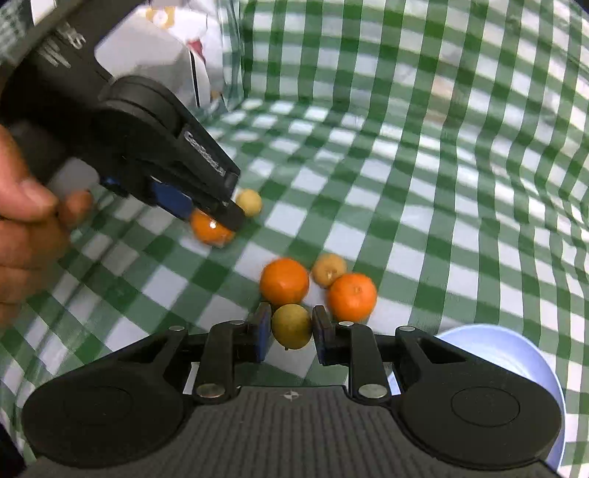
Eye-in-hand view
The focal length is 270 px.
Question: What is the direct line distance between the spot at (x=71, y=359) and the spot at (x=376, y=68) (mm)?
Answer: approx. 516mm

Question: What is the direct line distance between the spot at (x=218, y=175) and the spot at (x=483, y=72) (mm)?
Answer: approx. 408mm

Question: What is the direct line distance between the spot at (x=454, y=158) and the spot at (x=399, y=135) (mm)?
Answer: approx. 88mm

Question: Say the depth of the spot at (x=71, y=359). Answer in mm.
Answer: approx. 163mm

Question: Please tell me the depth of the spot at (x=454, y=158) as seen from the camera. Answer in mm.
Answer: approx. 327mm

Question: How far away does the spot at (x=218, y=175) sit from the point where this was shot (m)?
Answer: approx. 0.124m

